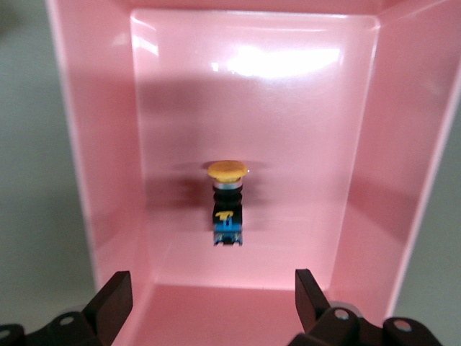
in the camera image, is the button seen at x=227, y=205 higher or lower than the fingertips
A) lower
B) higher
B)
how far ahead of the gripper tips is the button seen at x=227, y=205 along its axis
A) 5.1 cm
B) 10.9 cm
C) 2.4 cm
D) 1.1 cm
B)
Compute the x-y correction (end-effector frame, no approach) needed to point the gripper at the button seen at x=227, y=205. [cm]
0.7 cm to the right, then 1.7 cm up
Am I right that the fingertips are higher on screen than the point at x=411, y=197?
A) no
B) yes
A)
